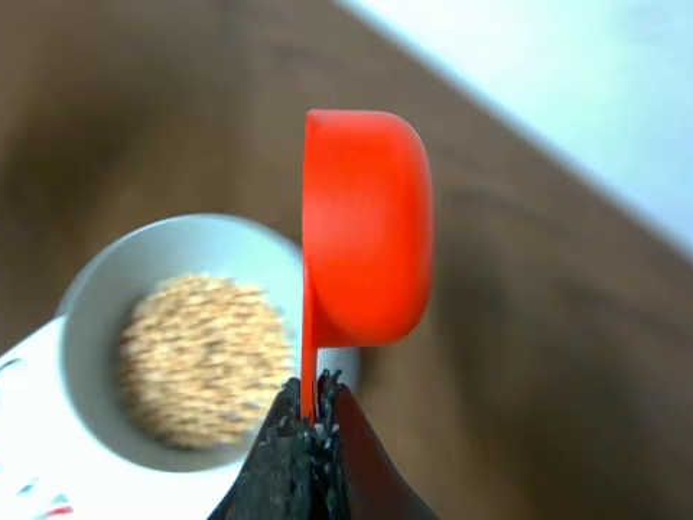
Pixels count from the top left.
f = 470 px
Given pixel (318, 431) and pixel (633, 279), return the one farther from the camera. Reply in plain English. Pixel (633, 279) is further away.
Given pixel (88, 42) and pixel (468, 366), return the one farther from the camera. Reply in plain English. Pixel (88, 42) is further away.
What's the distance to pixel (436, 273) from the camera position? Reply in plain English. Somewhere near 34 cm.
